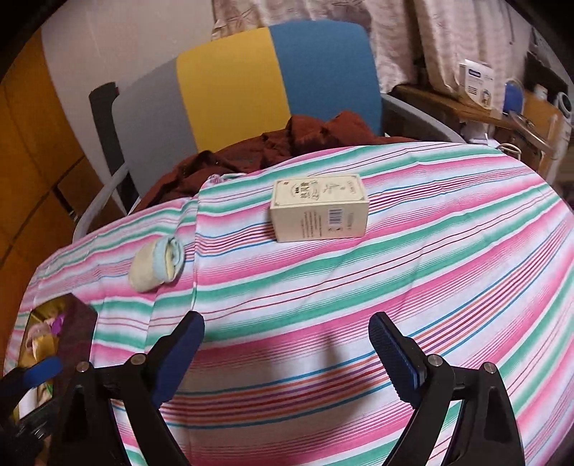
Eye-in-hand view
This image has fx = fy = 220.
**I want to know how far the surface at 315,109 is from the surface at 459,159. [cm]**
56.6 cm

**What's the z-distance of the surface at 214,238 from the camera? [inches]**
10.2 in

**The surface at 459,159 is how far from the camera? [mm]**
282 mm

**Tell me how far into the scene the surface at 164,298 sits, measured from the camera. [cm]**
21.4 cm

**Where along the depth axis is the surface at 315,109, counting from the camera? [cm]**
67.8 cm

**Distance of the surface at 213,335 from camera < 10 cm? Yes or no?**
No

